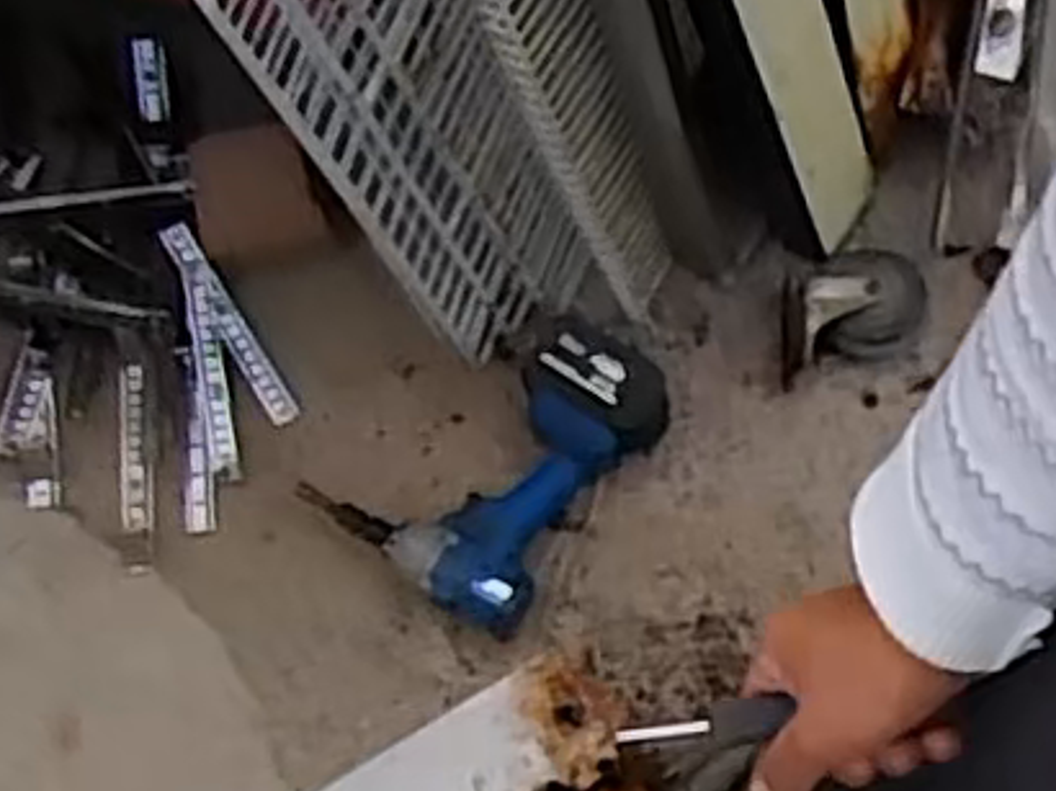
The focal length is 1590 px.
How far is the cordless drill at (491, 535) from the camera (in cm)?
131.3
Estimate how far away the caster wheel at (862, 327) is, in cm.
135.4
